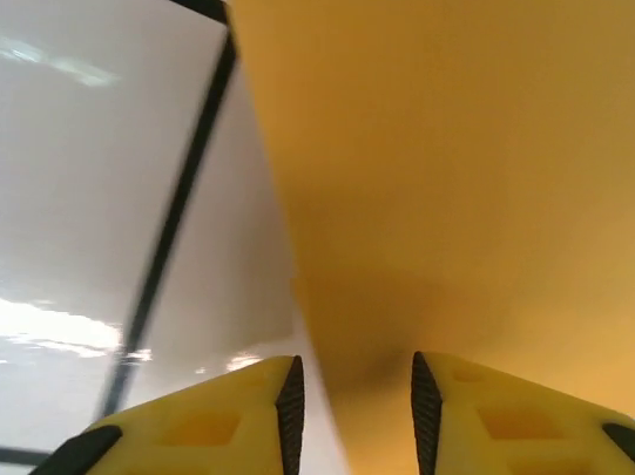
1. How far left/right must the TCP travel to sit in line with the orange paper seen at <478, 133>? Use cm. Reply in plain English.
Around 2.8 cm to the right.
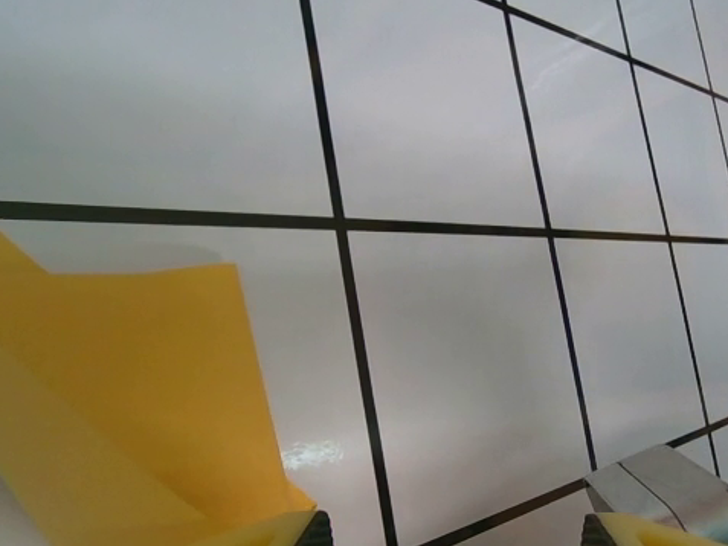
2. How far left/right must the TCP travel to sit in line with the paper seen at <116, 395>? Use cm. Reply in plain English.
Around 7.5 cm to the left.
